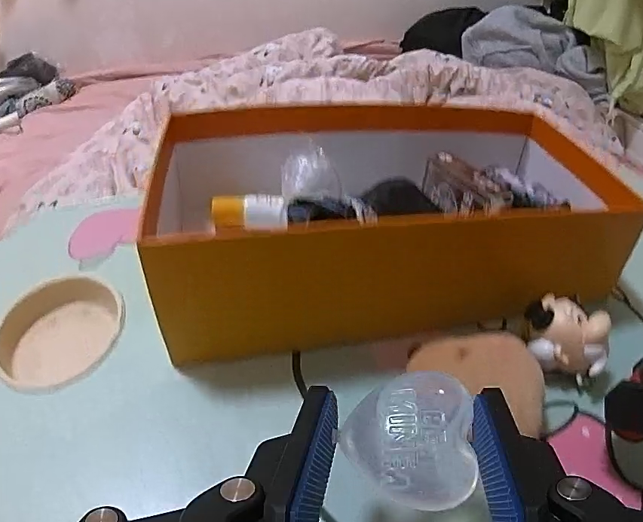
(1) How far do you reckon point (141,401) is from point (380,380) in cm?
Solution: 10.3
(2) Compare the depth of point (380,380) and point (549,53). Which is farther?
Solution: point (549,53)
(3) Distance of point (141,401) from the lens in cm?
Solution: 17.9
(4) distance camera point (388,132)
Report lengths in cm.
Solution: 27.7
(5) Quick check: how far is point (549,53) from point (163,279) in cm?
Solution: 124.3
